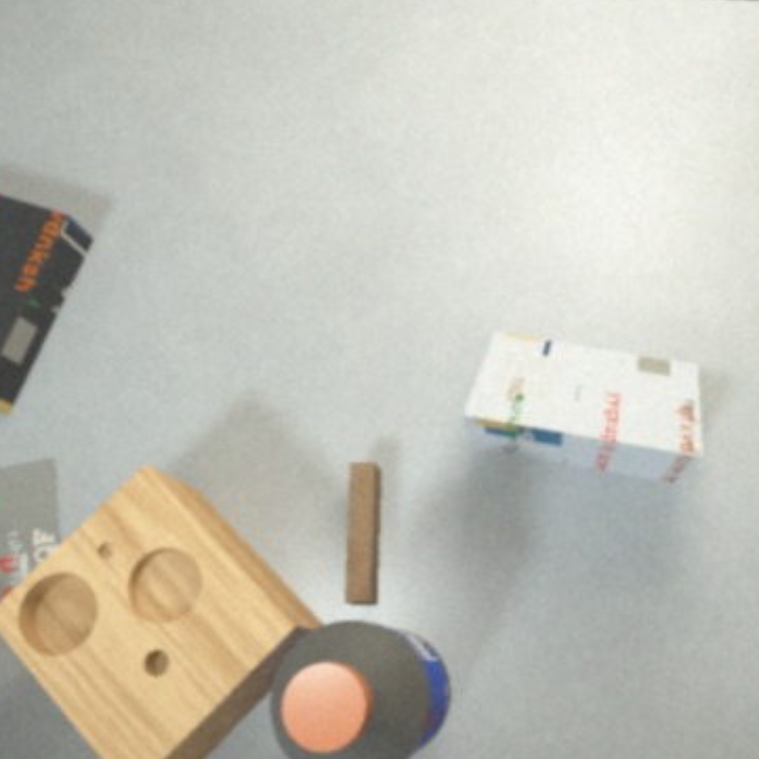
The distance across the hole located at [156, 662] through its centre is 1.2 centimeters.
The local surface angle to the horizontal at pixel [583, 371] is 43°.
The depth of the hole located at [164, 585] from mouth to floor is 0.9 centimeters.
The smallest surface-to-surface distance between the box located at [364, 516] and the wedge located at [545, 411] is 5.1 centimeters.
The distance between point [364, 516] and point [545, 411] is 10.7 centimeters.
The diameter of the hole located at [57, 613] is 3.8 centimeters.
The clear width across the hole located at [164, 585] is 3.5 centimeters.
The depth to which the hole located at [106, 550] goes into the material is 0.4 centimeters.
